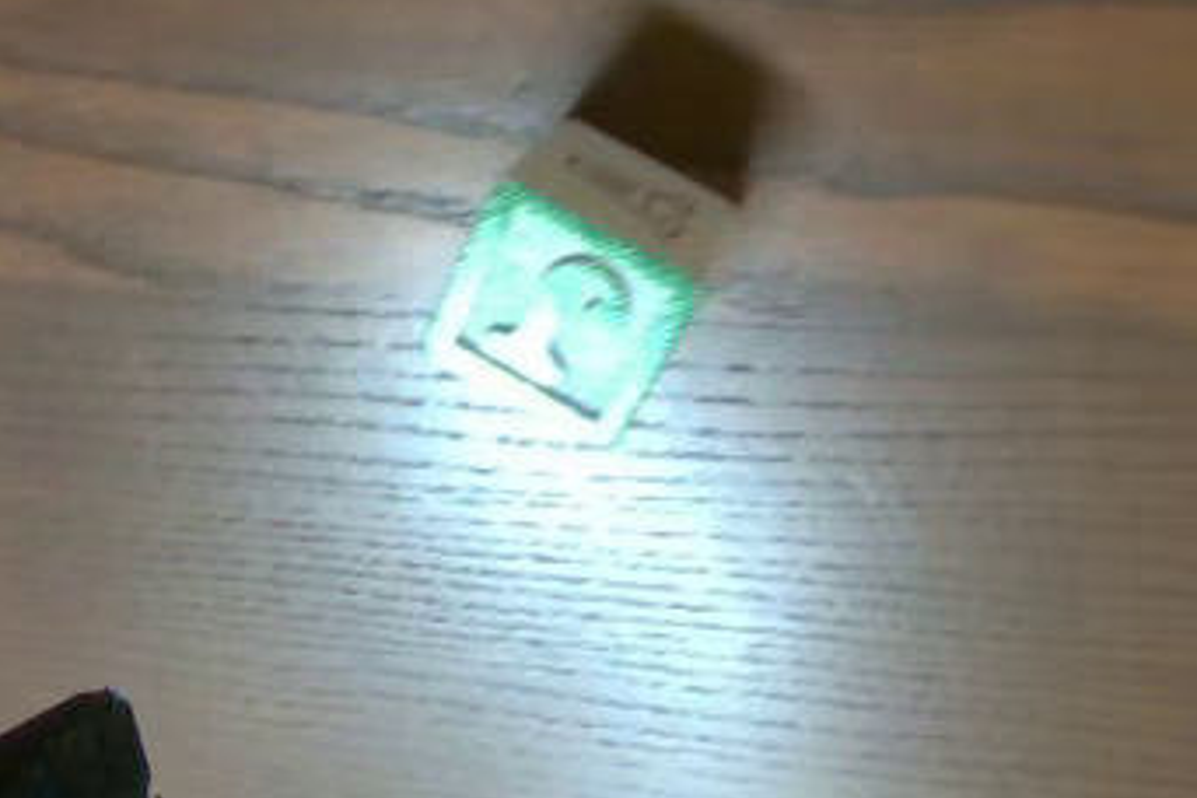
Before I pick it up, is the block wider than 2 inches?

No.

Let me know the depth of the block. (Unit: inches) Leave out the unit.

5.6

